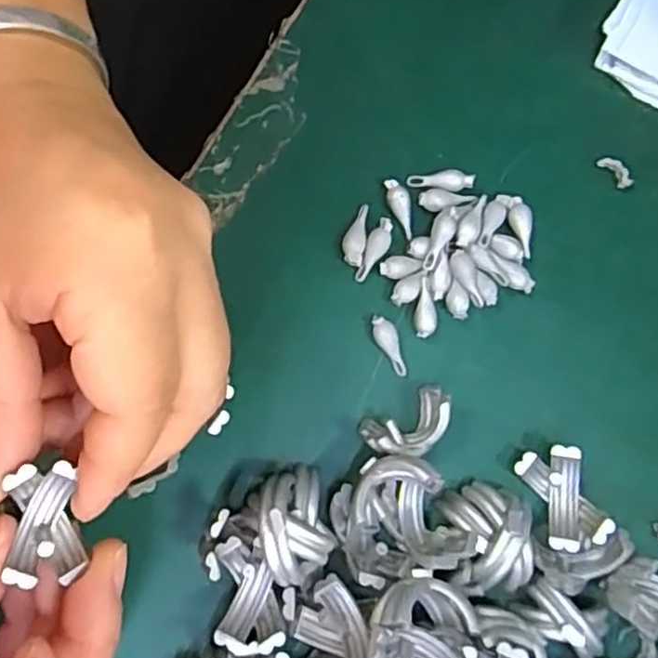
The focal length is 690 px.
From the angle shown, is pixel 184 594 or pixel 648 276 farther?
pixel 648 276

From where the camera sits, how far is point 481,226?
239 millimetres

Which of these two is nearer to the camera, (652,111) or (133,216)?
(133,216)

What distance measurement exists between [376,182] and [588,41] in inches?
3.91

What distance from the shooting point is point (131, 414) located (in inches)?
6.12

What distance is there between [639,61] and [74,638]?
10.15 inches

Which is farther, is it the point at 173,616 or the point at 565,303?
the point at 565,303

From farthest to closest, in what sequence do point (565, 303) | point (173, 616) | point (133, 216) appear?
1. point (565, 303)
2. point (173, 616)
3. point (133, 216)

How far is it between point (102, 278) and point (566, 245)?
0.171 meters

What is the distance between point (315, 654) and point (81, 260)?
0.148m

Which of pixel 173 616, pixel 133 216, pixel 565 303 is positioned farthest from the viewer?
pixel 565 303

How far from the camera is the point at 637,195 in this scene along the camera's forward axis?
0.253 metres

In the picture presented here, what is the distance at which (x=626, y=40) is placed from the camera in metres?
0.249

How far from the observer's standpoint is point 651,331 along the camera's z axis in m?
0.250

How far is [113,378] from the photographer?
0.490 feet

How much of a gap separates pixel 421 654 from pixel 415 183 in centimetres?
15.2

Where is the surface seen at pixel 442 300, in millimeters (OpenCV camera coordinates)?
(39, -10, 239)

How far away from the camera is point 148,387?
0.154 m

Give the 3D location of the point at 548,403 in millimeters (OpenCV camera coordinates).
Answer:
(75, 25, 244)

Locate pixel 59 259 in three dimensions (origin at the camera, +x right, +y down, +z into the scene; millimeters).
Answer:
(-57, -15, 142)

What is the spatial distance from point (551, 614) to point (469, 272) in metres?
0.110

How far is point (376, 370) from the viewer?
23.8 centimetres

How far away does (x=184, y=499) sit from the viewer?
0.739ft
